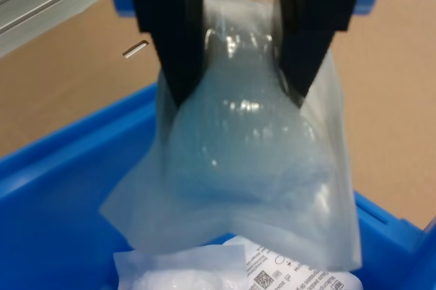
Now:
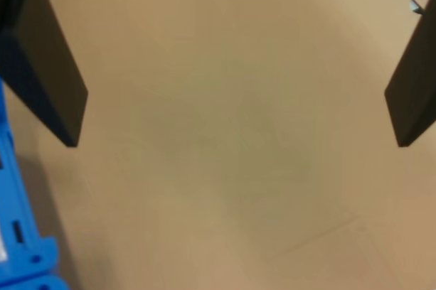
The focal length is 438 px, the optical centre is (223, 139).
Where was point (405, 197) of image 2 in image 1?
out of view
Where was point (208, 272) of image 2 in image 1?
out of view
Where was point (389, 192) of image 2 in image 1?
out of view
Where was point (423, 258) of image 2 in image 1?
out of view
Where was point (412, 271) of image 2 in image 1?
out of view
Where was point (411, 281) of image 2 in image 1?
out of view
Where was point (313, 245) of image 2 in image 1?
out of view
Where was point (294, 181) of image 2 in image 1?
out of view
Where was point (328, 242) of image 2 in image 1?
out of view
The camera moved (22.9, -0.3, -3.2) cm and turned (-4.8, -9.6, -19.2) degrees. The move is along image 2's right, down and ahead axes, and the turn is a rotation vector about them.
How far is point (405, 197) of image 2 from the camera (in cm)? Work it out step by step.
In image 1: out of view, so can't triangulate
Estimated depth ≈ 36.1 cm
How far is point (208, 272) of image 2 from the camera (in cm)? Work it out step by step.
In image 1: out of view, so can't triangulate
Estimated depth ≈ 32.2 cm
